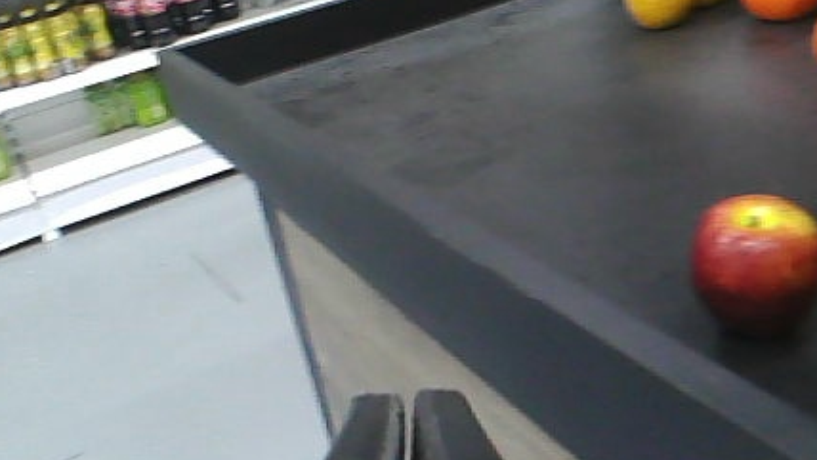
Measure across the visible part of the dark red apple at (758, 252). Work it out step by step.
True size ≈ 8.4 cm
Edge pixels: (758, 195), (758, 336)
Size in the image = 336 - 195 = 141 px
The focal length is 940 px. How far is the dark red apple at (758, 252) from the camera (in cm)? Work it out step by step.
Depth = focal length * true size / size in the image = 940 * 8.4 / 141 = 56.0 cm
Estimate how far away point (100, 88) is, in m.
3.072
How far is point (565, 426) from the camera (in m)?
0.565
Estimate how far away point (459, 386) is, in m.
0.920
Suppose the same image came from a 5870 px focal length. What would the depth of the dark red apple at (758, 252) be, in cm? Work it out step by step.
Depth = focal length * true size / size in the image = 5870 * 8.4 / 141 = 349.7 cm
